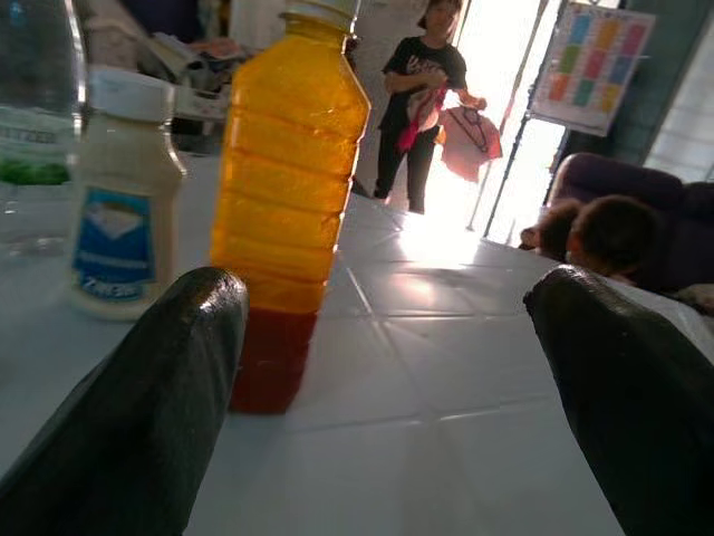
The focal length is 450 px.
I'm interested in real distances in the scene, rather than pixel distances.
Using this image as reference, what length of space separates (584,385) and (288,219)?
141mm

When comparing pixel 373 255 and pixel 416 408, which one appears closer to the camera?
pixel 416 408

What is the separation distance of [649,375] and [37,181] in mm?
353

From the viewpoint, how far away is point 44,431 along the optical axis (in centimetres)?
6.2

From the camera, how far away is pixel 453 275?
1.635 ft

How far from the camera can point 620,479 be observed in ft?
0.23

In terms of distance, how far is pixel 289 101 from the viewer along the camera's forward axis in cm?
17.9

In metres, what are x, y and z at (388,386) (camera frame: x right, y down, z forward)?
(0.019, 0.075, 0.274)

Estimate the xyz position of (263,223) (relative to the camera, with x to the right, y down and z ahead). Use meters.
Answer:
(-0.040, -0.017, 0.196)

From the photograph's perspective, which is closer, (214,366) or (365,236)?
(214,366)

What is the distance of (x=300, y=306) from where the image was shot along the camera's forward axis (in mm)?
211

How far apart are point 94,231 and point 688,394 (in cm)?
26.7

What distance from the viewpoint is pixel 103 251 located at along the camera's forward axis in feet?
0.82

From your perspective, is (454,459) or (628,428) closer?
(628,428)

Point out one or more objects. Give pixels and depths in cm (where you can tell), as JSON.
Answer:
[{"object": "juice bottle", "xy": [285, 201], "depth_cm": 19.3}, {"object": "bright doorway", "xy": [491, 73]}]

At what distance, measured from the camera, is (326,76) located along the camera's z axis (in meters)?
0.18

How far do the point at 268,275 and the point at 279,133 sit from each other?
6.2 cm

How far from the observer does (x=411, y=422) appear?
0.815 ft
